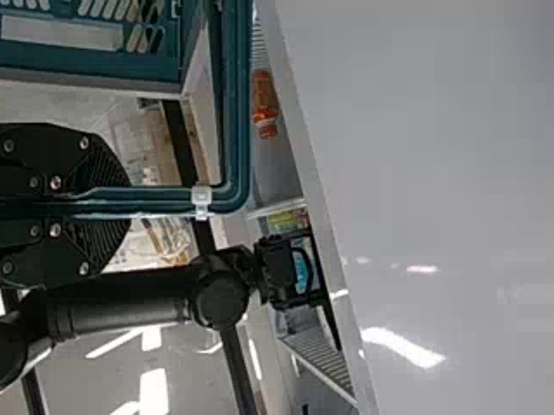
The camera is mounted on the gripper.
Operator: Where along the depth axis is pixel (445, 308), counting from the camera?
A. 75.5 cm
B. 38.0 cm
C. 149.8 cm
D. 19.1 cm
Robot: B
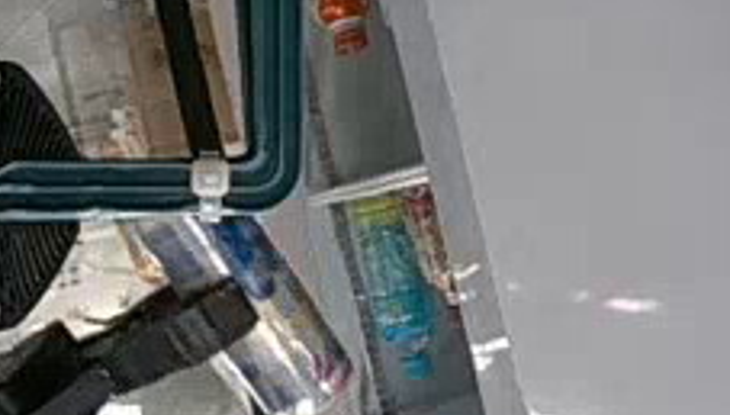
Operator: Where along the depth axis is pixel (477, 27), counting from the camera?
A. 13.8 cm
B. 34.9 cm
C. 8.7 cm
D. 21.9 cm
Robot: B
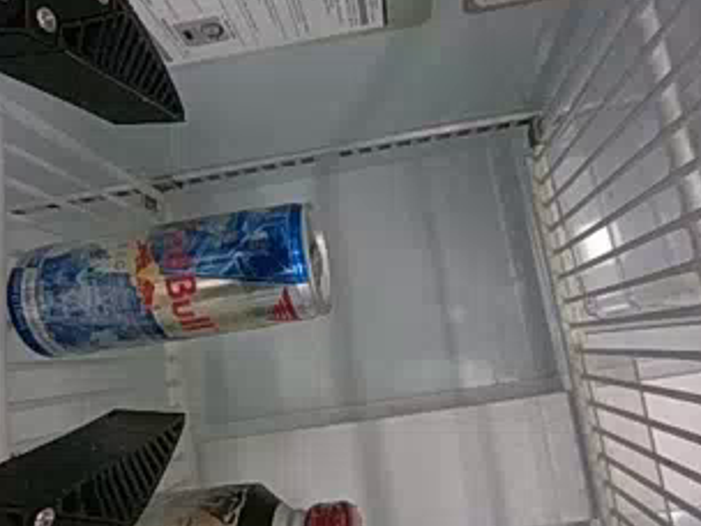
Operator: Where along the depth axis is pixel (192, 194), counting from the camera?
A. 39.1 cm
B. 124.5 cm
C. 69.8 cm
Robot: A
